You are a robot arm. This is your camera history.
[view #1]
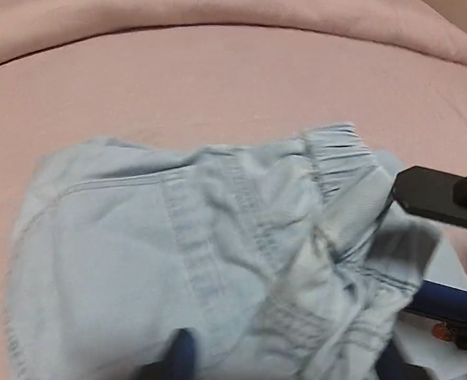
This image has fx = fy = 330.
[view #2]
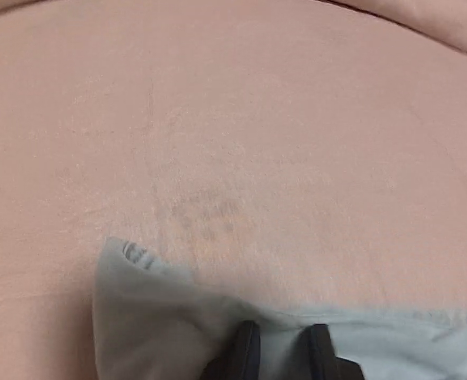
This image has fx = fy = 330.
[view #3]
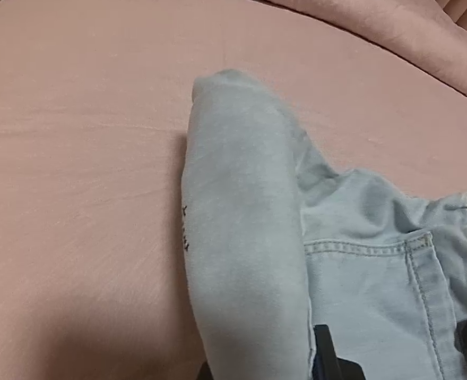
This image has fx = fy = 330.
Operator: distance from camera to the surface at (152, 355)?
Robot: 11.0 centimetres.
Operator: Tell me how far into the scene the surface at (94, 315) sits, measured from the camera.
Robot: 11.3 centimetres.
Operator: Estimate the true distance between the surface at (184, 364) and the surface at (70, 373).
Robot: 4.6 centimetres.
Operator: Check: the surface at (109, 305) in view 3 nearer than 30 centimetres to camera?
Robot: Yes.
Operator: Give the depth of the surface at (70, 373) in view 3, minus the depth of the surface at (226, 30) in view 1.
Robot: -24.1 centimetres.
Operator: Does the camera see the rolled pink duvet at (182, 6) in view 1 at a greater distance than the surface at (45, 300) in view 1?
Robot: Yes.
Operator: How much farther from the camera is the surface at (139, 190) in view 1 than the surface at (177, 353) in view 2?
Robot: 6.4 centimetres.
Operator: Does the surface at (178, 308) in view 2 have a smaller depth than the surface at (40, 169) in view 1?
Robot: Yes.
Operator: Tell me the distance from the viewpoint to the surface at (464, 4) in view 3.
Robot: 92.7 centimetres.
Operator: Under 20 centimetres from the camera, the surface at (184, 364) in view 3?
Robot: Yes.
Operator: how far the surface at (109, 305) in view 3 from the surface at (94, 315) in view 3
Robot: 0.8 centimetres.
